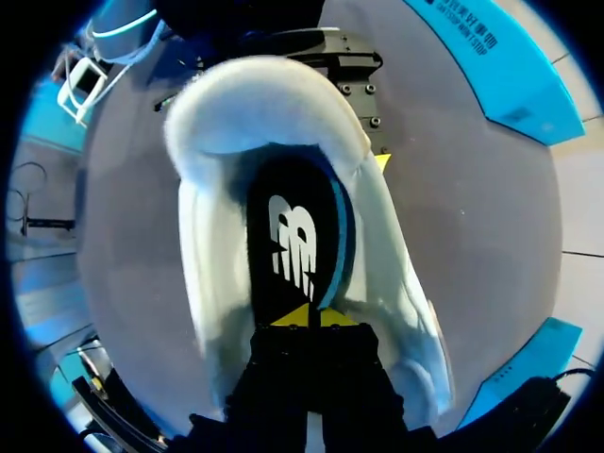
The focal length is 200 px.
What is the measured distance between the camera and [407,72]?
148mm

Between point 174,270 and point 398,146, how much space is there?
0.228 meters

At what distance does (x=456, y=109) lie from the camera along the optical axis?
15.1 cm

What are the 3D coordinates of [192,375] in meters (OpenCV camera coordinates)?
(-0.141, 0.163, 0.149)

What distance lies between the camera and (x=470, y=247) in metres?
0.156

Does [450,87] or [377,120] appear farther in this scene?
[450,87]

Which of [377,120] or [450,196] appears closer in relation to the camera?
[377,120]

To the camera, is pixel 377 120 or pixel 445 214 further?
pixel 445 214

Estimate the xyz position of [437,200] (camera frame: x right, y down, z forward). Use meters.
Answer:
(0.109, -0.028, 0.152)

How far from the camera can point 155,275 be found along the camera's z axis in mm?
145

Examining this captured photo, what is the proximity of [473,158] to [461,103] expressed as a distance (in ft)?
0.246

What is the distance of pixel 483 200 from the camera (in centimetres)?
15.5

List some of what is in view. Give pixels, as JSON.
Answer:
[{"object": "black insole", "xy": [288, 237]}, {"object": "shoe", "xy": [203, 274]}]

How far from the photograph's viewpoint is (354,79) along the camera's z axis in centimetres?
8.4

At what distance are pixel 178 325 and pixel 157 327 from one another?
0.038 m

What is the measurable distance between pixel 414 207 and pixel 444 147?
75 millimetres

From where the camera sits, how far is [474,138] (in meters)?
0.153

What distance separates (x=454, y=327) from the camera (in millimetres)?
158
